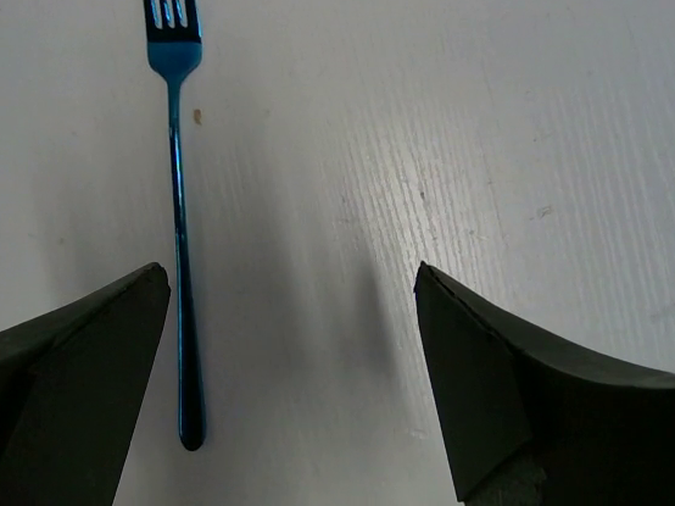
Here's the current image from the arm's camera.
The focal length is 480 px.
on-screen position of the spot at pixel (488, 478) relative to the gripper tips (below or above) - Below.
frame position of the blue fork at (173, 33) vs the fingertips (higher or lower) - Higher.
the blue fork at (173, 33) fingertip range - 12.4 cm.
